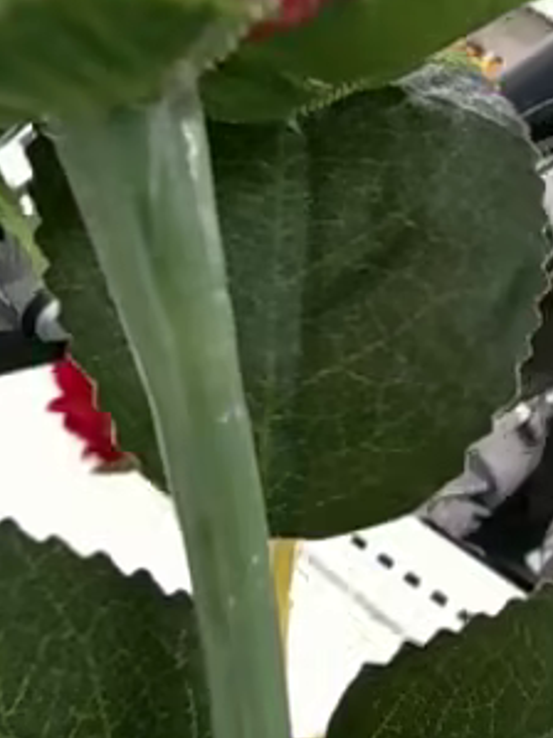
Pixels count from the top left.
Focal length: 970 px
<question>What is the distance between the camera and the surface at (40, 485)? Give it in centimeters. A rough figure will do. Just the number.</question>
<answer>74</answer>
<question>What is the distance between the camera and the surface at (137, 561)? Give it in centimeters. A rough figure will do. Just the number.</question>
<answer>72</answer>
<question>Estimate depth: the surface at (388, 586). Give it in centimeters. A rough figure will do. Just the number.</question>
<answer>77</answer>
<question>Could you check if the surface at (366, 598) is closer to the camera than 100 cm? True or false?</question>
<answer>True</answer>
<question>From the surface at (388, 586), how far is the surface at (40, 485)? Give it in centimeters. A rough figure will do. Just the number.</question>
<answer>28</answer>
